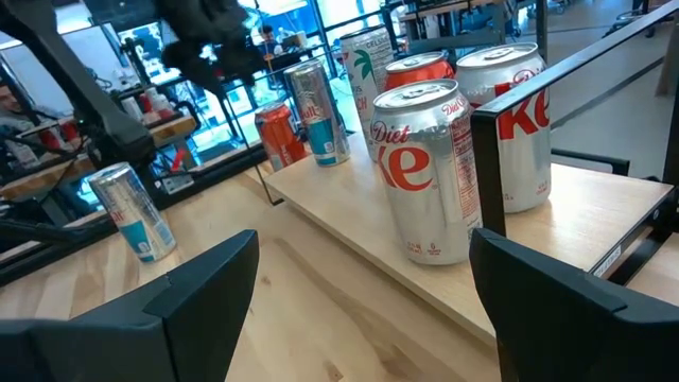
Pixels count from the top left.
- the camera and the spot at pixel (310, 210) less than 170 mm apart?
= No
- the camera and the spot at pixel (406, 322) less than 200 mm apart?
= No
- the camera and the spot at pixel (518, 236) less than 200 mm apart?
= No
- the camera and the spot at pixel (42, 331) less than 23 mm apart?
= No
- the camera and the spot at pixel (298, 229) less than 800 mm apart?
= Yes
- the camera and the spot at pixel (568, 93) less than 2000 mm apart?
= No
